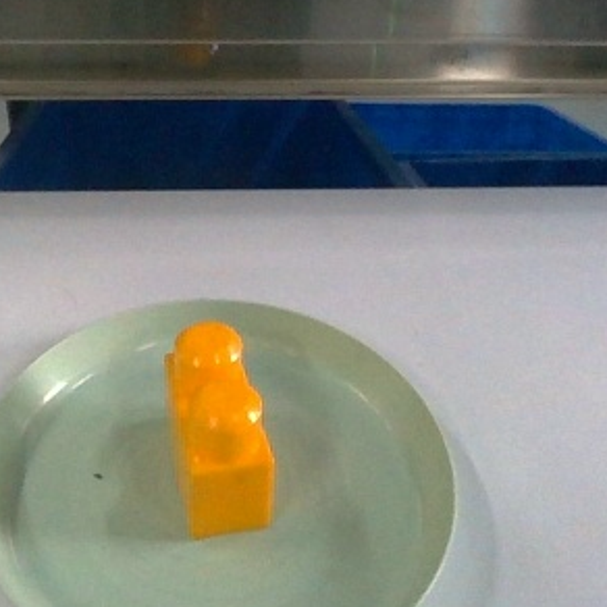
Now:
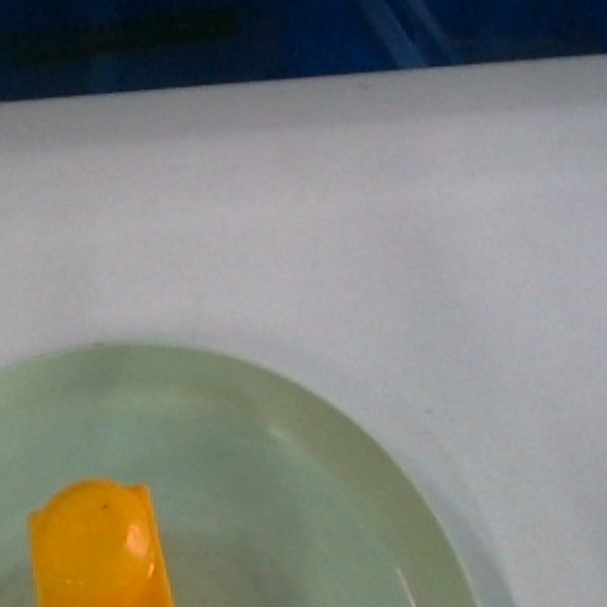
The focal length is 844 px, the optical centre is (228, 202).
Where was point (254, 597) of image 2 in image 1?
[303, 444]
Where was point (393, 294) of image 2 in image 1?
[404, 304]
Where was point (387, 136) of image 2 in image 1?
[404, 220]
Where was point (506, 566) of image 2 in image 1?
[473, 448]
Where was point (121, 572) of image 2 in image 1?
[231, 357]
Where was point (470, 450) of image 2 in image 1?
[453, 388]
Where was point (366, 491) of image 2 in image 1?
[379, 390]
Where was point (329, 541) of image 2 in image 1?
[353, 418]
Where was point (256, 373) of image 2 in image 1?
[308, 324]
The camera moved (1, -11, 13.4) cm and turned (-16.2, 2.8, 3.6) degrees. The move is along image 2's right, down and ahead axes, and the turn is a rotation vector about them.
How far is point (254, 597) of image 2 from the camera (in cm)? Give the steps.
In image 1: (303, 444)
Lens distortion: small
Corrected for the turn = (303, 444) rotated by (16.2, -2.8, -3.6) degrees = (266, 195)
Disparity in y = 195 - 597 = -402 px
Pixels from centre = 195 - 202 = -7 px
Depth = (focal length × move down - pixels from centre × move ahead) / disparity = (844 × (-11) - (-7) × 13.4) / (-402) = (-9284 - (-93.8)) / (-402) = -9190.2 / (-402) = 22.9 cm
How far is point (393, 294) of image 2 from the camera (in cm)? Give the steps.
In image 1: (404, 304)
Lens distortion: small
Corrected for the turn = (404, 304) rotated by (16.2, -2.8, -3.6) degrees = (361, 54)
Disparity in y = 54 - 294 = -240 px
Pixels from centre = 54 - 202 = -148 px
Depth = (focal length × move down - pixels from centre × move ahead) / disparity = (844 × (-11) - (-148) × 13.4) / (-240) = (-9284 - (-1983.2)) / (-240) = -7300.8 / (-240) = 30.4 cm
